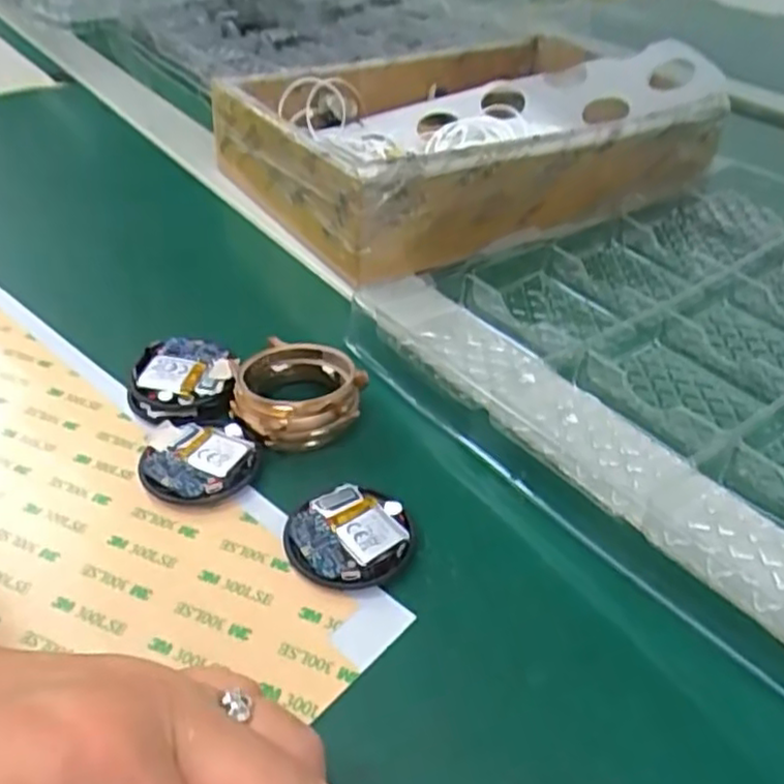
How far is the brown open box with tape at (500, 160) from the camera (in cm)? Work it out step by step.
Opposite edges: (219, 169), (729, 100)
Actual size ≈ 32.5 cm
Apparent size = sqrt((729 - 219)^2 + (169 - 100)^2) = 515 px
Focal length ≈ 730 px
Depth = focal length * actual size / apparent size = 730 * 32.5 / 515 = 46.1 cm
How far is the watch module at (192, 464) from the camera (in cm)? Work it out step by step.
Opposite edges: (137, 464), (259, 464)
Actual size ≈ 4.5 cm
Apparent size = 259 - 137 = 122 px
Depth = focal length * actual size / apparent size = 730 * 4.5 / 122 = 26.9 cm
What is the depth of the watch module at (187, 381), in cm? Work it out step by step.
Opposite edges: (129, 381), (234, 381)
Actual size ≈ 4.2 cm
Apparent size = 234 - 129 = 105 px
Depth = focal length * actual size / apparent size = 730 * 4.2 / 105 = 29.2 cm
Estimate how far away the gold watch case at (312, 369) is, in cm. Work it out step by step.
Opposite edges: (233, 384), (367, 384)
Actual size ≈ 5.2 cm
Apparent size = 367 - 233 = 134 px
Depth = focal length * actual size / apparent size = 730 * 5.2 / 134 = 28.3 cm
